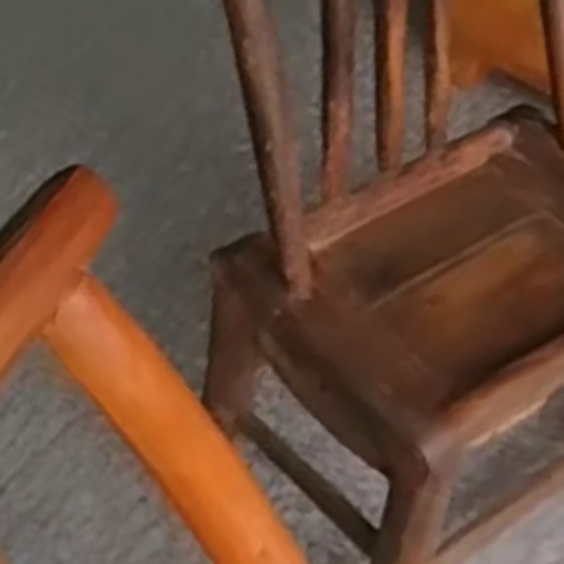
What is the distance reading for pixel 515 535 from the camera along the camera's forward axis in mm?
1060

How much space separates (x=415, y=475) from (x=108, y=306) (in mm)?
393

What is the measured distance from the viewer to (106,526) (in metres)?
1.028

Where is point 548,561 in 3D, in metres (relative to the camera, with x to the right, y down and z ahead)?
(0.246, 0.257, 1.043)

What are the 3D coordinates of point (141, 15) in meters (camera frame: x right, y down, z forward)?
(-0.206, -0.389, 1.594)

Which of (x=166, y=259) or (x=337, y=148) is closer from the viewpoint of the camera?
(x=337, y=148)

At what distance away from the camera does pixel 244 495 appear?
527 millimetres

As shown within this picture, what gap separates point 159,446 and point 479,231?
0.520 meters

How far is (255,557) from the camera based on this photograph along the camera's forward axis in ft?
1.769

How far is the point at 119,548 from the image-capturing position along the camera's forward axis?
1.014m

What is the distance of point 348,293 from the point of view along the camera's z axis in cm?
87.7

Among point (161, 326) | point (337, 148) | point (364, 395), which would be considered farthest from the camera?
point (161, 326)

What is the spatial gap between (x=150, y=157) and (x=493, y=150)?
0.480 metres

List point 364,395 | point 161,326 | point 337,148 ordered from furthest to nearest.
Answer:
point 161,326
point 337,148
point 364,395

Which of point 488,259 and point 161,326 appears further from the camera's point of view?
point 161,326

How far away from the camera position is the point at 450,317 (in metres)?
0.890

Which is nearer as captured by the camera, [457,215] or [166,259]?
[457,215]

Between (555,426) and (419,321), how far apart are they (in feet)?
1.057

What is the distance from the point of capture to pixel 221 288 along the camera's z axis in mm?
901

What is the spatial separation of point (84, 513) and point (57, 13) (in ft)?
2.781

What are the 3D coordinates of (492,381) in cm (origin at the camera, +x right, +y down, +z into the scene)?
(15.9, 7.4, 84.6)

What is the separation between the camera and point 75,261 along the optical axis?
456 millimetres

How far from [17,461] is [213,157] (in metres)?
0.458
